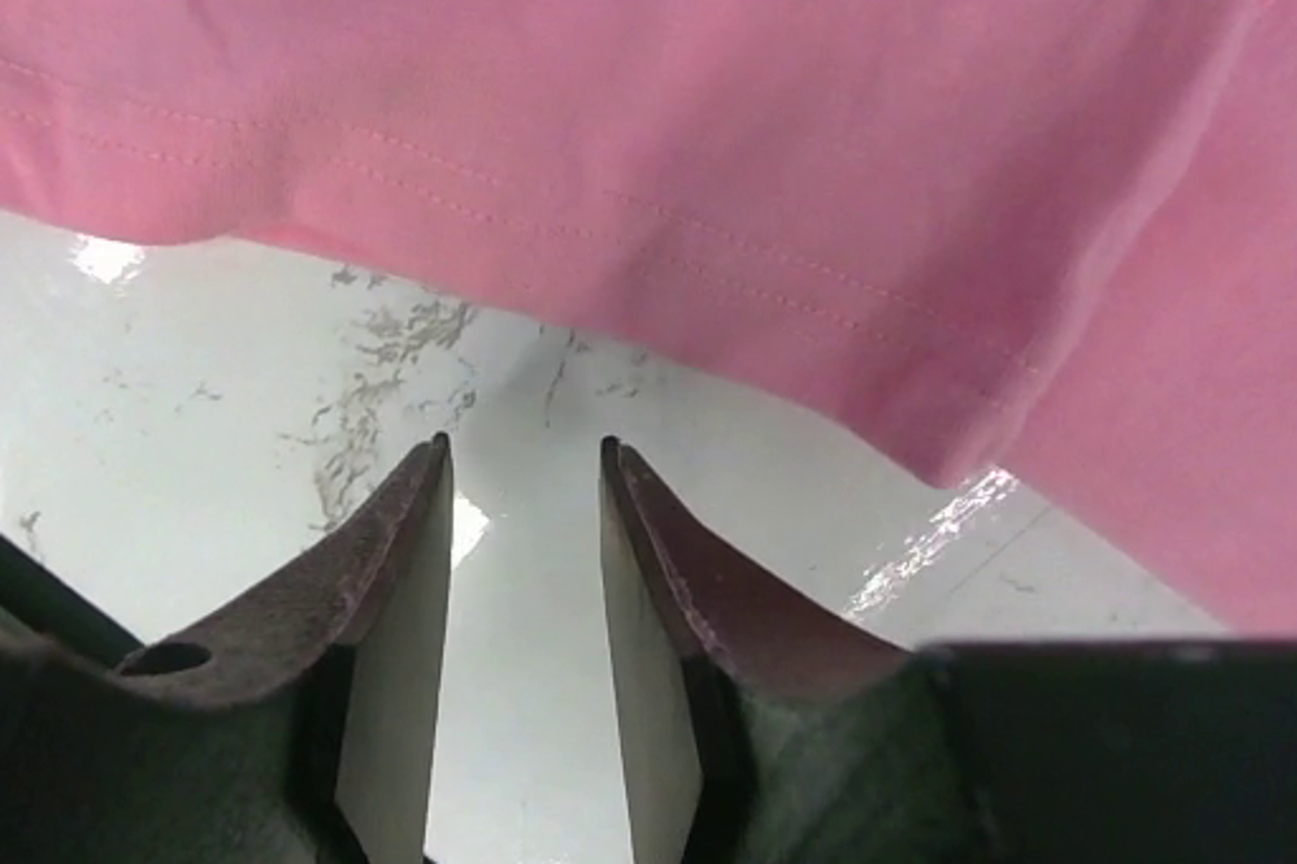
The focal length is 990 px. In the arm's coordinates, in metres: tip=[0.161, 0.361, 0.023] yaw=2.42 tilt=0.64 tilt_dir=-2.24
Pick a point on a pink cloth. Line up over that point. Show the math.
Pink cloth: at (885, 72)
Going straight down, the gripper lands at: (526, 433)
Gap right in the image ≈ 0.054 m
Gap up in the image ≈ 0.058 m
Image right, in the arm's axes = (cos(yaw), sin(yaw)) = (cos(2.42), sin(2.42)) = (-0.751, 0.661)
Image up, in the arm's axes = (-sin(yaw), cos(yaw)) = (-0.661, -0.751)
Move = gap right × image right + gap up × image up = 0.054 × (-0.751, 0.661) + 0.058 × (-0.661, -0.751) = (-0.079, -0.008) m
New position = tip + move = (0.161, 0.361) + (-0.079, -0.008) = (0.082, 0.353) m
Length of the move = √((-0.079)² + (-0.008)²) = 0.079 m
Lined up before moving (within 0.02 m)? 0.079 ≥ 0.02, so no
